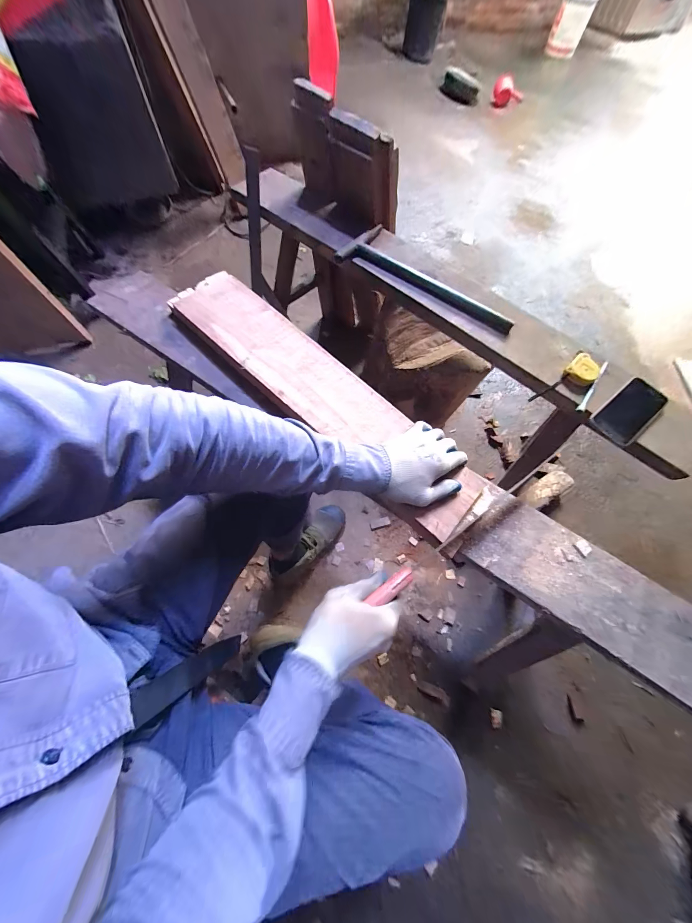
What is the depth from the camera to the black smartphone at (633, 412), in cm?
56.8
